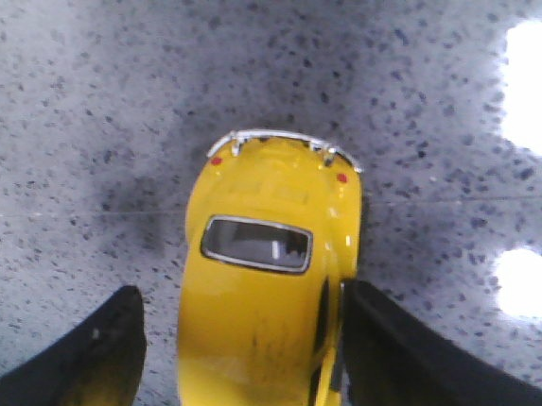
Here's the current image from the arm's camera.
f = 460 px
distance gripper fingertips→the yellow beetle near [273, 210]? ~1.4 inches.
